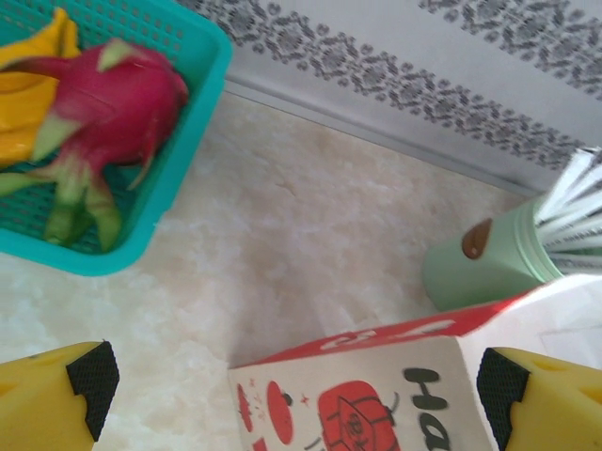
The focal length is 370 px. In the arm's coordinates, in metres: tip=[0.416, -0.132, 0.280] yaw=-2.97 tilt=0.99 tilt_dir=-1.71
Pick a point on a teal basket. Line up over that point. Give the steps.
Teal basket: pixel (166, 27)
Going straight down, the gripper lands at: (161, 395)
Error right in the picture ≈ -0.060 m
Error up in the picture ≈ 0.314 m
Picture right, in the arm's axes = (cos(yaw), sin(yaw)) = (cos(-2.97), sin(-2.97)) = (-0.985, -0.171)
Picture up, in the arm's axes = (-sin(yaw), cos(yaw)) = (0.171, -0.985)
Move = error right × picture right + error up × picture up = -0.060 × (-0.985, -0.171) + 0.314 × (0.171, -0.985) = (0.113, -0.299) m
New position = tip + move = (0.416, -0.132) + (0.113, -0.299) = (0.529, -0.431) m
Length of the move = √(0.113² + (-0.299)²) = 0.320 m
Lined up before moving (within 0.02 m)? 0.320 ≥ 0.02, so no
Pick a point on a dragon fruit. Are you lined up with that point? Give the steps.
Dragon fruit: pixel (122, 96)
Going straight down, the gripper lands at: (161, 395)
Error right in the picture ≈ -0.078 m
Error up in the picture ≈ 0.211 m
Picture right, in the arm's axes = (cos(yaw), sin(yaw)) = (cos(-2.97), sin(-2.97)) = (-0.985, -0.171)
Picture up, in the arm's axes = (-sin(yaw), cos(yaw)) = (0.171, -0.985)
Move = error right × picture right + error up × picture up = -0.078 × (-0.985, -0.171) + 0.211 × (0.171, -0.985) = (0.113, -0.194) m
New position = tip + move = (0.416, -0.132) + (0.113, -0.194) = (0.529, -0.326) m
Length of the move = √(0.113² + (-0.194)²) = 0.225 m
Lined up (within 0.02 m)? 0.225 ≥ 0.02, so no
